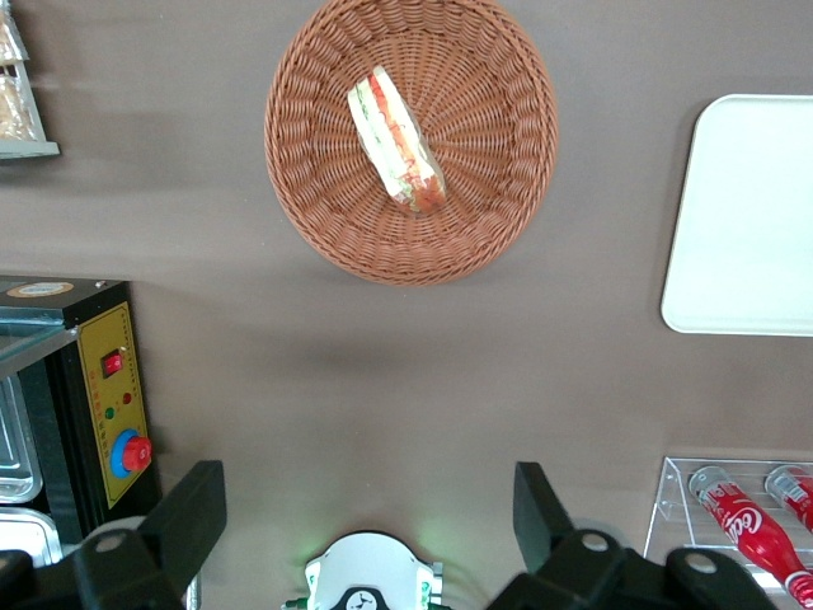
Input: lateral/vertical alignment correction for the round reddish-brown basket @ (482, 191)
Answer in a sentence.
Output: To point right at the round reddish-brown basket, I need to shift 9 cm to the right and 12 cm up.
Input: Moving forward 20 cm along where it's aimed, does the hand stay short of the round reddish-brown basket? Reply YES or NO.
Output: YES
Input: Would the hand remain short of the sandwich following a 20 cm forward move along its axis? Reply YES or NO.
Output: YES
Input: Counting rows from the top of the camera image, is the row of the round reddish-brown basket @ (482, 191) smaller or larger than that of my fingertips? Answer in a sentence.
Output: The row number is smaller for the round reddish-brown basket @ (482, 191).
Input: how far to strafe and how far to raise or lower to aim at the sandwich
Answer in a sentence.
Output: You point straight at the sandwich after moving 0 cm to the right and 16 cm up.
